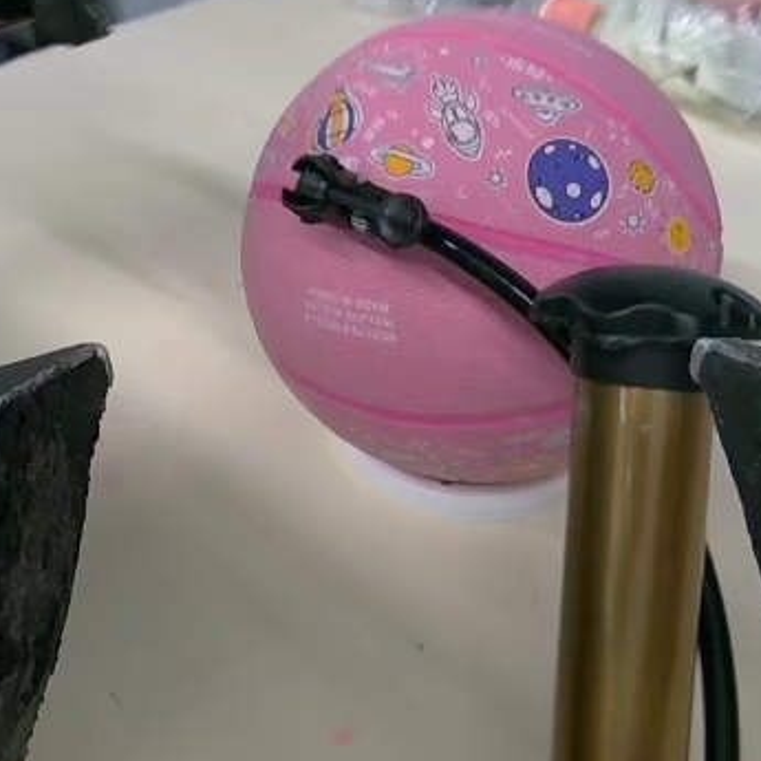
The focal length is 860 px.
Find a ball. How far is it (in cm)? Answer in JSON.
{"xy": [534, 144], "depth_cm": 25.8}
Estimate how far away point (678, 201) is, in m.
0.27
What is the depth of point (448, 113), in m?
0.26
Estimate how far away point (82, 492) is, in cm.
9.2
